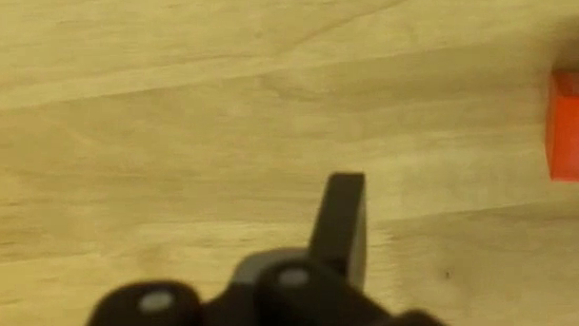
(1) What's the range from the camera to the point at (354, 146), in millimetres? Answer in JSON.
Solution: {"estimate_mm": 340}
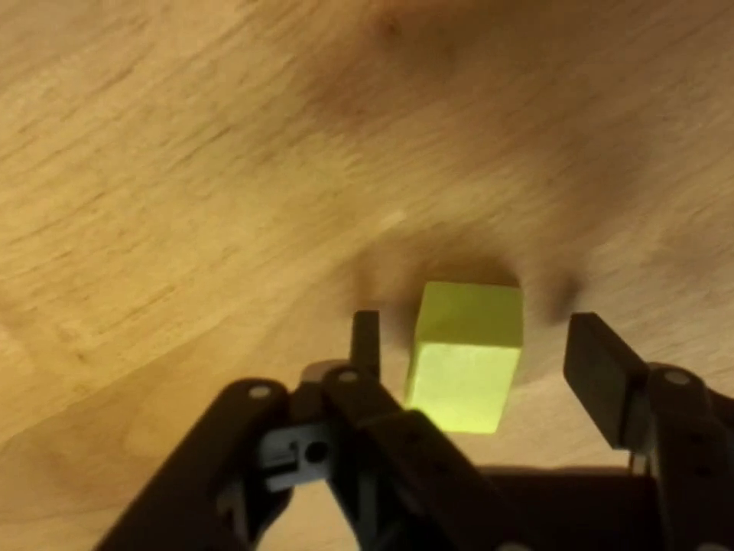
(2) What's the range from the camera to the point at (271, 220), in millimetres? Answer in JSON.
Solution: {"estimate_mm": 159}
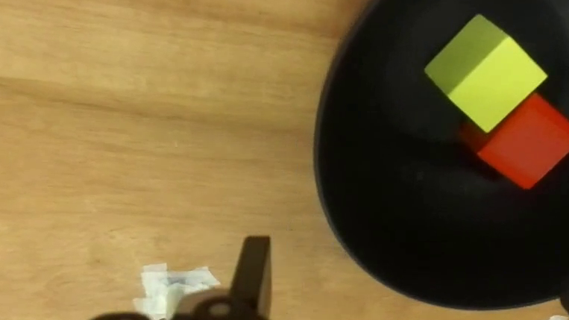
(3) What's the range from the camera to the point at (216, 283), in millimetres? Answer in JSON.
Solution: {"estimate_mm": 313}
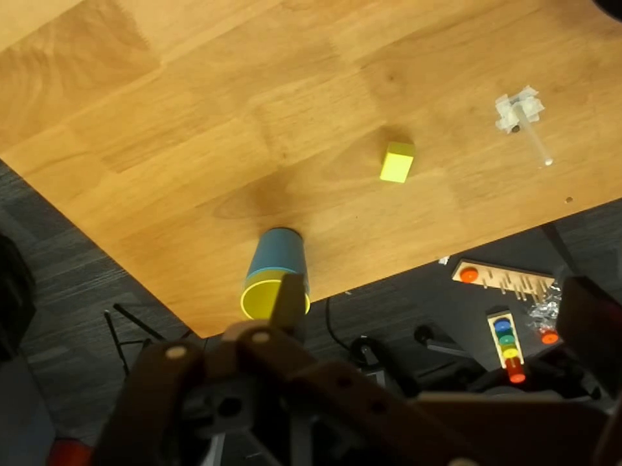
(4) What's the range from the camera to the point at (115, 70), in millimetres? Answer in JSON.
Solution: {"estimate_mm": 478}
